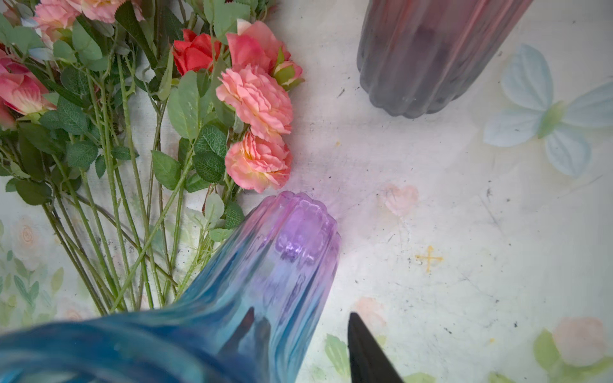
Q: What's the depth to the pale blue paper butterfly?
1. 8 in
2. 16 in
3. 33 in
A: 1.
Q: To line the tool tip up with the pale blue paper butterfly, do you move up or down in the image?
1. down
2. up
A: 2.
Q: Sideways move to line up with the pale blue paper butterfly, please.
1. left: 9 in
2. right: 9 in
A: 2.
